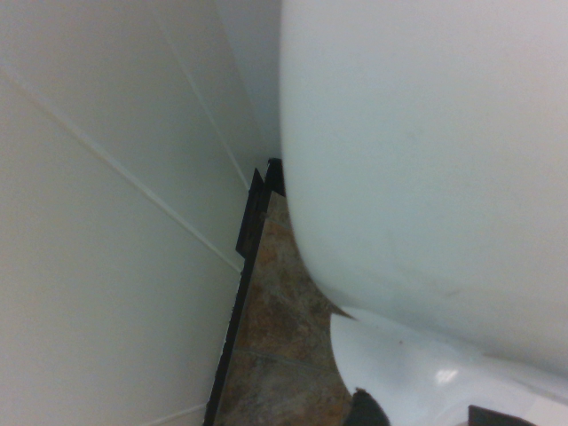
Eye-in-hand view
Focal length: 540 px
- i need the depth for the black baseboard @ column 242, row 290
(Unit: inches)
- That's 33.3 inches.
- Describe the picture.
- A large, smooth white object with a rounded edge stands beside a pale panelled wall with dark trim, above a brown tiled floor.
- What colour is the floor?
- The floor is a mottled brown.
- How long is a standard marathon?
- A standard marathon is about 42.2 kilometres long.
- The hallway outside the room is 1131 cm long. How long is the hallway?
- 1131 cm.
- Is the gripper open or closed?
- It looks open, with two dark tips apart at the bottom edge, though little of it is visible.
